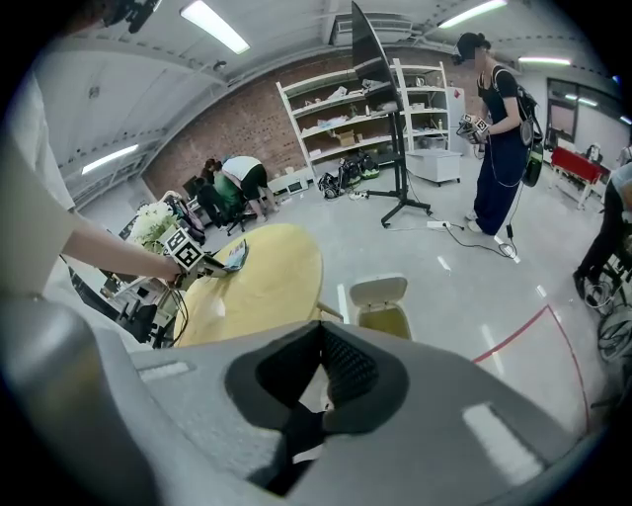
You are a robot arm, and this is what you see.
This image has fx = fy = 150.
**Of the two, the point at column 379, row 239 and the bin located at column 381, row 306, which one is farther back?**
the point at column 379, row 239

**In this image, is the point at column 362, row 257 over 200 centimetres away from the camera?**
no

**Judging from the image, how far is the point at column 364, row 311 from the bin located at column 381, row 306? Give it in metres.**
approx. 0.070 metres

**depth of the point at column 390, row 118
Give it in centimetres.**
approx. 109.1 centimetres

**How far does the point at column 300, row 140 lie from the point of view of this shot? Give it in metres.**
approx. 2.220 metres

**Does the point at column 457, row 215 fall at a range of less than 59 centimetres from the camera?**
no

